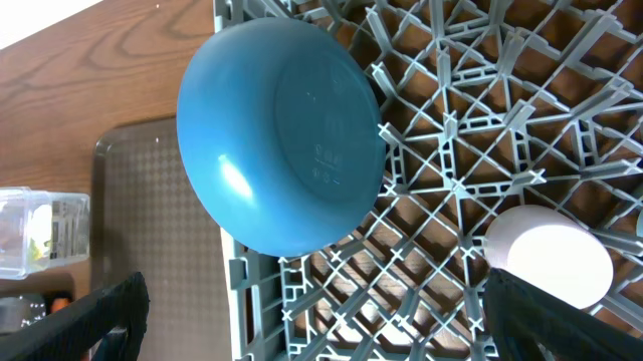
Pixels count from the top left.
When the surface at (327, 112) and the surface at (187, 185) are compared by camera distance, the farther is the surface at (187, 185).
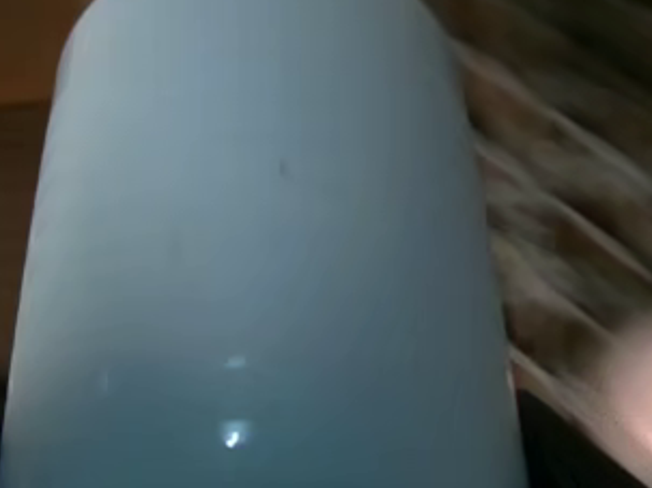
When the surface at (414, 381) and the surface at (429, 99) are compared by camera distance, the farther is the surface at (429, 99).
